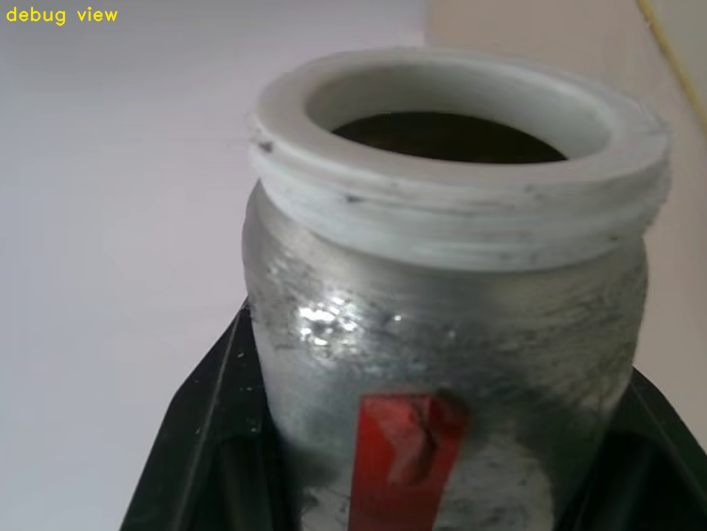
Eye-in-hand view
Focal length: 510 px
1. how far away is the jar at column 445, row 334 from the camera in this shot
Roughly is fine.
5 centimetres
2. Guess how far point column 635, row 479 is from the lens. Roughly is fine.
6 centimetres
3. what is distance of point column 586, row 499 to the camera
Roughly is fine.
7 centimetres
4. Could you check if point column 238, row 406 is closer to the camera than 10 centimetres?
Yes
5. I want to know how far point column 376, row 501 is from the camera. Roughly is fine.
6 centimetres
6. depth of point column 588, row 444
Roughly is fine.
6 centimetres
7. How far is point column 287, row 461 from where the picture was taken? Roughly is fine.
6 centimetres
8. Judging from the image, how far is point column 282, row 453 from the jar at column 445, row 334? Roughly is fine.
3 centimetres
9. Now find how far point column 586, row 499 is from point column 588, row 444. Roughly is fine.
1 centimetre
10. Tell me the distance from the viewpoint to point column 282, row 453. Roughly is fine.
6 centimetres
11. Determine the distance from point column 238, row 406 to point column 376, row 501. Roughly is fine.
2 centimetres
